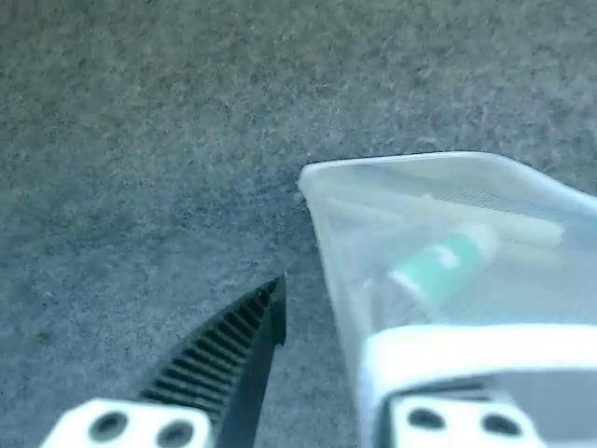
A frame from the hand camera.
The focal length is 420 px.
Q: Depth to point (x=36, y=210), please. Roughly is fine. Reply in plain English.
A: About 0.31 m.
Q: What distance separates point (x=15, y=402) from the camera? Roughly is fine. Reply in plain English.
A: It's 0.30 m away.
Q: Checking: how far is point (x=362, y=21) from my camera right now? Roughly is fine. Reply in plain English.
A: Maybe 0.28 m.
